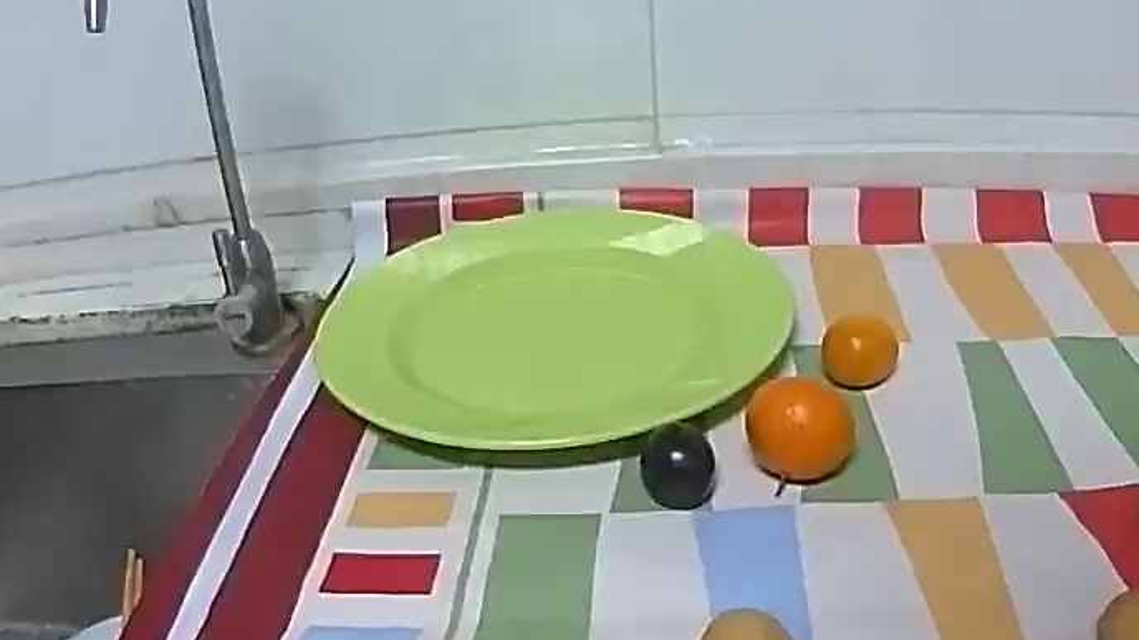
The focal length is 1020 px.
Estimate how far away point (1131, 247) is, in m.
0.537
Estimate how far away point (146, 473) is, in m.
0.526
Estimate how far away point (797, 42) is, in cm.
53.9
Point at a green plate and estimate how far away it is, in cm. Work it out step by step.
Location: (565, 323)
Endpoints: (316, 348), (793, 311)
Span in the image = √((793 − 316)² + (348 − 311)²) = 478 px
Actual span ≈ 21.4 cm
Depth = focal length × actual span / span in the image = 1020 × 21.4 / 478 = 45.7 cm
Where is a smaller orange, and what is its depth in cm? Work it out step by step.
Location: (795, 420)
Endpoints: (745, 430), (853, 430)
Span in the image = 853 − 745 = 108 px
Actual span ≈ 3.9 cm
Depth = focal length × actual span / span in the image = 1020 × 3.9 / 108 = 36.8 cm
